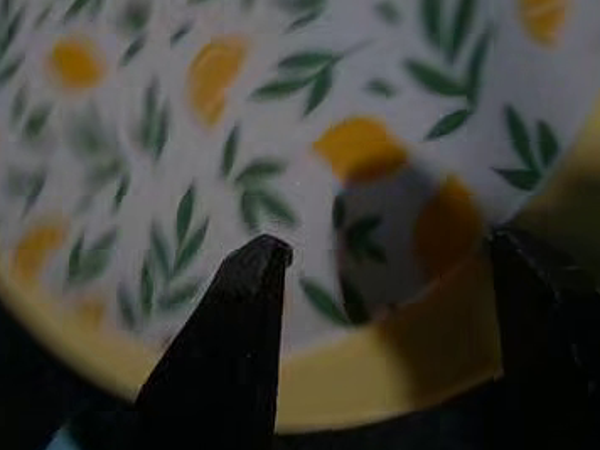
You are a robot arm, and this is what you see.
Depth reading at the surface at (427, 275) in cm? Reply in plain English.
=> Approximately 12 cm.
Please compare the surface at (449, 432) and the surface at (492, 359) and say which is nearer to the camera. Reply in plain English.
=> That's the surface at (492, 359).
For the log: distance between the surface at (427, 275) and the surface at (449, 432) in cm? Reply in plain English.
=> About 3 cm, straight-line.
In three-dimensional space, how far apart are the surface at (599, 267) and the surface at (462, 285) in cm? Reply in plain English.
=> approx 3 cm
Checking: how far is the surface at (599, 267) from my camera right now in cm? Reply in plain English.
=> 10 cm.
distance from the surface at (410, 167) to the surface at (492, 359) in cm? Reply in plain English.
=> Looks like 4 cm.
Work out how far the surface at (462, 285) is from the camera's viewpoint. Measure in cm. Reply in plain English.
=> Approximately 12 cm.
